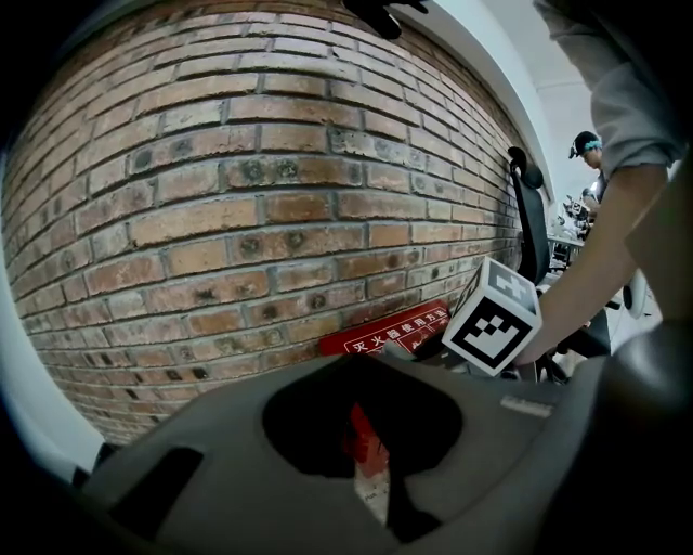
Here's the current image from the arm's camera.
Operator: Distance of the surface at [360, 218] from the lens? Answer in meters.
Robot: 0.305
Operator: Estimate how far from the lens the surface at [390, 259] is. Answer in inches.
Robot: 14.4
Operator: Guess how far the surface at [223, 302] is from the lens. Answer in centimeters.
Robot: 24.2
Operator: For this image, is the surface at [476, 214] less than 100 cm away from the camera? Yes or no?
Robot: yes
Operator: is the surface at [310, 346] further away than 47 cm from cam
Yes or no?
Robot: no
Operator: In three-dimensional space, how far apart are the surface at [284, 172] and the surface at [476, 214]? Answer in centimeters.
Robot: 62.7
